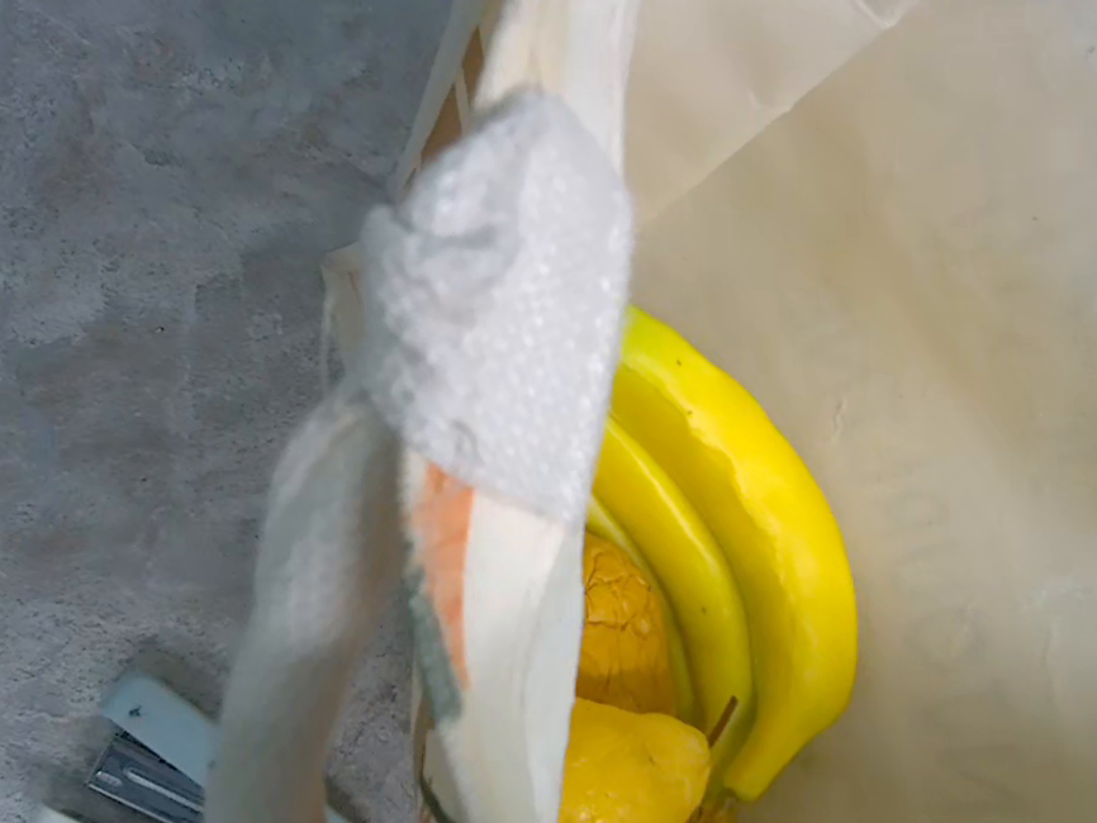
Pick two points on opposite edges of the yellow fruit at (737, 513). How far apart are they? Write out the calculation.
Physical span ≈ 12.4 cm
Opposite edges: (688, 343), (805, 744)
Span in pixels = √((805 - 688)² + (744 - 343)²) = 418 px
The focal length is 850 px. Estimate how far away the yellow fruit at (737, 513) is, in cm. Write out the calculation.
Distance from the camera = focal length × physical span / span in pixels = 850 × 12.4 / 418 = 25.2 cm
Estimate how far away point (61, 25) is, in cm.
37.5
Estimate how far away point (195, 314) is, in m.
0.346
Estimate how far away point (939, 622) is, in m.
0.252
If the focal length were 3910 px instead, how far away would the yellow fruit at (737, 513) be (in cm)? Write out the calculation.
Distance from the camera = focal length × physical span / span in pixels = 3910 × 12.4 / 418 = 116.0 cm
